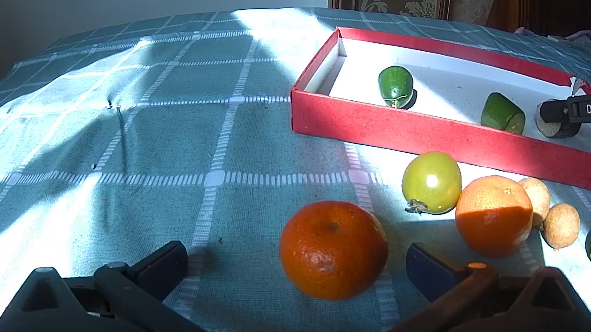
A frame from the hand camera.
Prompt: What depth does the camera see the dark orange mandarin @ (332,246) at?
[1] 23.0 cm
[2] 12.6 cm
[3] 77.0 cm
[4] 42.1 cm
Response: 2

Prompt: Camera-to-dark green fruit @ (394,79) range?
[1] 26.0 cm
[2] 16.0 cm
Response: 1

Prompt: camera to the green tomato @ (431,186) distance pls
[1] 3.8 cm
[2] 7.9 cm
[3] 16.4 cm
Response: 3

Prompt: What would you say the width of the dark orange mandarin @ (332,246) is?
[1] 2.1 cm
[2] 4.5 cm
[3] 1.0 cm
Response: 2

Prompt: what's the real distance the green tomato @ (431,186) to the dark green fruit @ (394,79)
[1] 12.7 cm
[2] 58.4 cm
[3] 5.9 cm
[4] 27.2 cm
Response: 1

